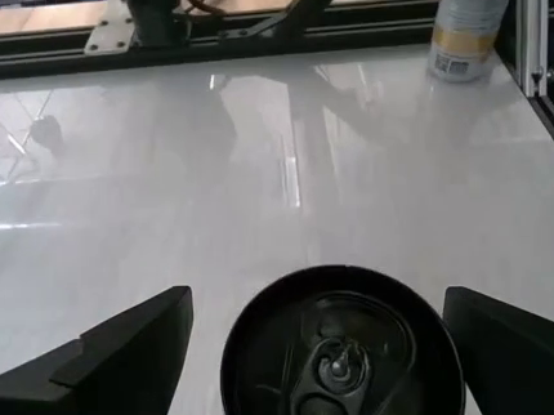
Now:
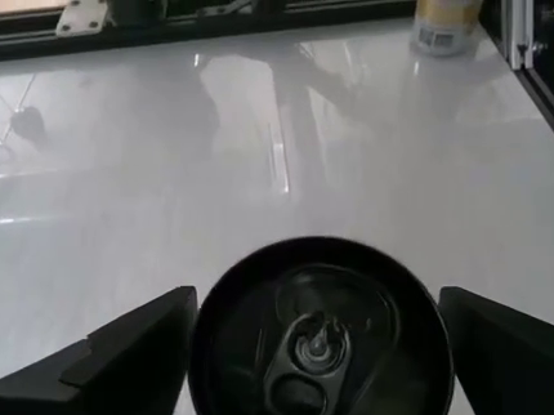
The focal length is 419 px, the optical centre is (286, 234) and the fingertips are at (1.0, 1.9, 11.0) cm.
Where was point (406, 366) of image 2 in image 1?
[418, 388]
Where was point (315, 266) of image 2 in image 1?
[336, 293]
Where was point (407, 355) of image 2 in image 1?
[418, 379]
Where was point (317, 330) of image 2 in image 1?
[339, 353]
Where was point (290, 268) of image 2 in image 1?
[313, 295]
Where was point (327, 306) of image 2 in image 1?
[348, 331]
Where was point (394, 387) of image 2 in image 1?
[410, 406]
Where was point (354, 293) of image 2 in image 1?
[373, 319]
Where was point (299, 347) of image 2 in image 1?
[322, 368]
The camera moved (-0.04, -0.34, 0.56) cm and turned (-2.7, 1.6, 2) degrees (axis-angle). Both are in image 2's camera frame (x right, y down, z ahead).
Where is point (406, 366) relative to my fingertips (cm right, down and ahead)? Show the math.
Same point in image 1: (418, 388)
Lens distortion: small
Corrected for the turn = (418, 388) rotated by (2.7, -1.6, -2) degrees = (408, 360)
Disparity in y = 360 - 366 = -6 px, too small to triangulate
Depth by eye ~ 9.3 cm
Right of the camera = (x - centre x) * depth / focal length = (406 - 286) * 9.3 / 419 = 2.7 cm
Down from the camera = (y - centre y) * depth / focal length = (366 - 234) * 9.3 / 419 = 2.9 cm
Offset = (right, down, depth) - fingertips = (2.7, 2.9, 9.3) - (1.0, 1.9, 11.0) = (1.7, 1.0, -1.7) cm
Would the fingertips close on that exact spot? yes
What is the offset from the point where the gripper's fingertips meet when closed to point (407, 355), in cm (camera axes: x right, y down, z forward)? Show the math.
Same point in image 1: (418, 379)
Lens distortion: small
Corrected for the turn = (418, 379) rotated by (2.7, -1.6, -2) degrees = (408, 352)
Disparity in y = 352 - 355 = -3 px, too small to triangulate
Depth by eye ~ 9.4 cm
Right of the camera = (x - centre x) * depth / focal length = (407 - 286) * 9.4 / 419 = 2.7 cm
Down from the camera = (y - centre y) * depth / focal length = (355 - 234) * 9.4 / 419 = 2.7 cm
Offset = (right, down, depth) - fingertips = (2.7, 2.7, 9.4) - (1.0, 1.9, 11.0) = (1.7, 0.8, -1.6) cm
Would the fingertips close on that exact spot? yes
